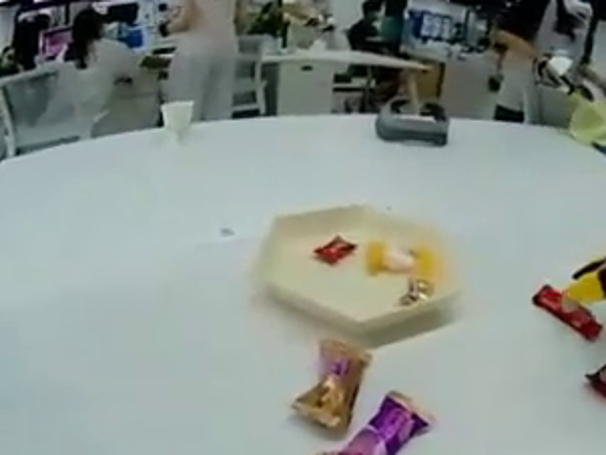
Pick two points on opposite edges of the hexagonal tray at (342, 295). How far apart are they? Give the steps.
Actual size: about 22.3 cm
Opposite edges: (257, 270), (452, 270)
Size in the image = 452 - 257 = 195 px
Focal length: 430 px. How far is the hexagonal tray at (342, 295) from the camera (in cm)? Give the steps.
Depth = focal length * actual size / size in the image = 430 * 22.3 / 195 = 49.2 cm
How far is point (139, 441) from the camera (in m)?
0.281
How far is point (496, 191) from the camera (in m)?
0.884
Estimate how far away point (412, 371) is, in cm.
38.1
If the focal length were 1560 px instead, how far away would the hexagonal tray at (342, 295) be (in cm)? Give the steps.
Depth = focal length * actual size / size in the image = 1560 * 22.3 / 195 = 178.4 cm
